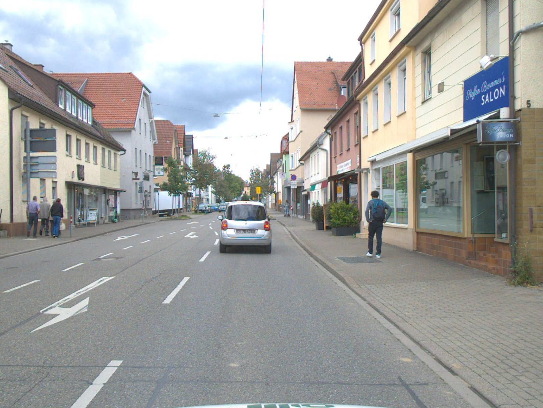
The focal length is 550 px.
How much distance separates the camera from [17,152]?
2448cm

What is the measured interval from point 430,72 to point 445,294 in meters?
8.01

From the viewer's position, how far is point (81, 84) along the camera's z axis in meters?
53.8

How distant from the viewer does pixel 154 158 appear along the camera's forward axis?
61.3m

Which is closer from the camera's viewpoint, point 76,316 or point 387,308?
point 76,316

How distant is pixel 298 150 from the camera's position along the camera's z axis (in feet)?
184

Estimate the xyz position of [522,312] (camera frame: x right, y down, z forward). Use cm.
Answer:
(342, 141, 754)

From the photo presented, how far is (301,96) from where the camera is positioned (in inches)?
2107

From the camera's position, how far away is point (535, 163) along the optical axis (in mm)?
9728

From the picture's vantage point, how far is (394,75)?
18.0 m

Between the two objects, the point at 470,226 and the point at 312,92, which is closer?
the point at 470,226

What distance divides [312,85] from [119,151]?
20.3 m

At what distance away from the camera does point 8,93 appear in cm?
2365

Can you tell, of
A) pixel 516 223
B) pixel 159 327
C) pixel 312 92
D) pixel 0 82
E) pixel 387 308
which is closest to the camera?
pixel 159 327

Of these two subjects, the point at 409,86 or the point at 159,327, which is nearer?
the point at 159,327

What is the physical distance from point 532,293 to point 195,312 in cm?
535

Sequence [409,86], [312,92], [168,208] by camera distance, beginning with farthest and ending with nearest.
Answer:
[168,208]
[312,92]
[409,86]

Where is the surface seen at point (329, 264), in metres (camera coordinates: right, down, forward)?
(1.42, 1.42, 13.59)

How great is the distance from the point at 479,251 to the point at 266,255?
638 centimetres

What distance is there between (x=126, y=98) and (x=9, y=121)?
3016cm

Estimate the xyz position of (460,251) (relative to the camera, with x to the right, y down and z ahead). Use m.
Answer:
(4.40, 1.05, 12.86)

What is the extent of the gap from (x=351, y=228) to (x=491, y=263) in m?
12.8

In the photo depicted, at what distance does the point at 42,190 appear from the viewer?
27.8 meters
